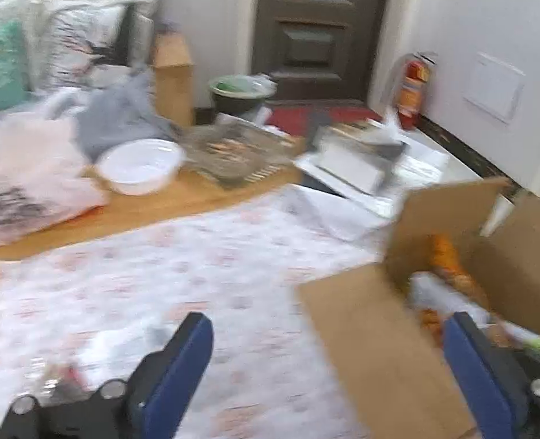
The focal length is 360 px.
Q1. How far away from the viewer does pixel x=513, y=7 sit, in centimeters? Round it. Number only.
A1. 117

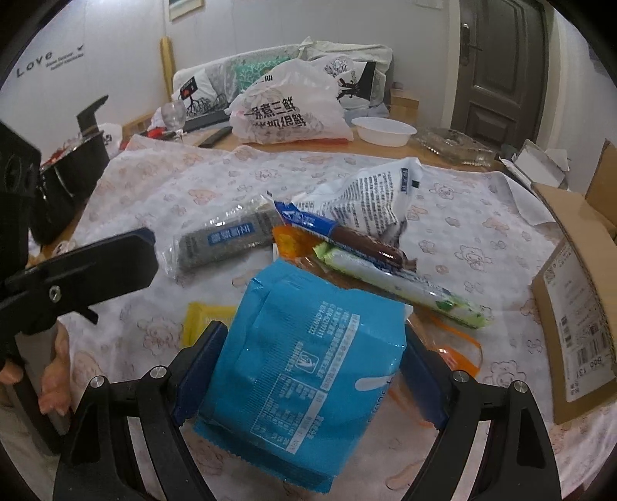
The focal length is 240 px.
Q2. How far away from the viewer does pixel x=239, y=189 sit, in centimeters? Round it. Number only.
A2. 30

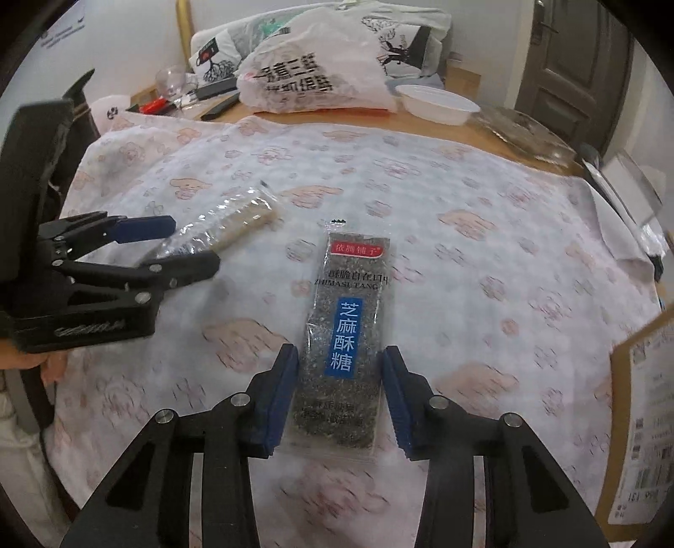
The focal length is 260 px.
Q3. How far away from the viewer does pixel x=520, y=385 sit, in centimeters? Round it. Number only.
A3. 11

